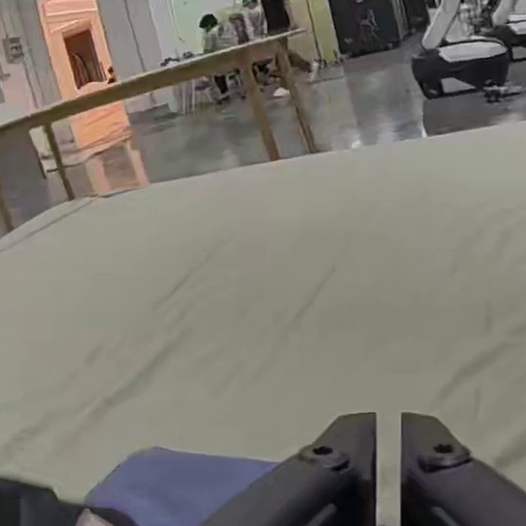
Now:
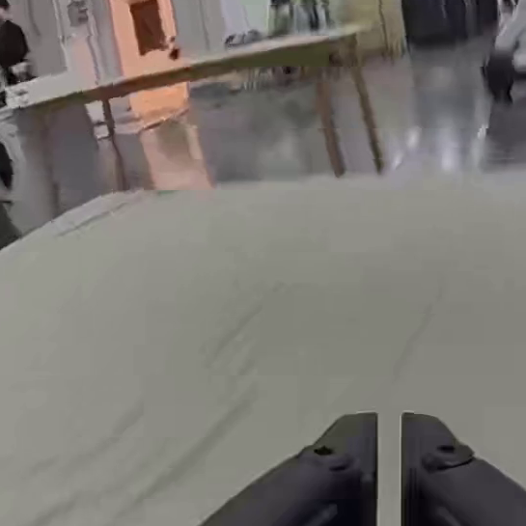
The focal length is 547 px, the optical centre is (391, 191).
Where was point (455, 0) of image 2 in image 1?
[383, 6]
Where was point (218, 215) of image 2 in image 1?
[162, 207]
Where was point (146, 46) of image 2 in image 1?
[82, 78]
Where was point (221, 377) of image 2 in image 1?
[170, 316]
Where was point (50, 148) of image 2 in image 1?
out of view
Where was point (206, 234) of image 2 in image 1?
[152, 220]
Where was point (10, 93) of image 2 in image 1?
out of view
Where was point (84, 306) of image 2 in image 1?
[46, 288]
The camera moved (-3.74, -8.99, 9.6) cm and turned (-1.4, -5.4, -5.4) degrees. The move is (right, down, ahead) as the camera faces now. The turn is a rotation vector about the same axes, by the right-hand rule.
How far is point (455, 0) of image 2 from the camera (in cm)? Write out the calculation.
Same point in image 1: (383, 6)
Lens distortion: too large to triangulate
Depth ≈ 785.6 cm
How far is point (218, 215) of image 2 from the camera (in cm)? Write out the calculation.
Same point in image 1: (162, 207)
Lens distortion: too large to triangulate
Depth ≈ 111.0 cm
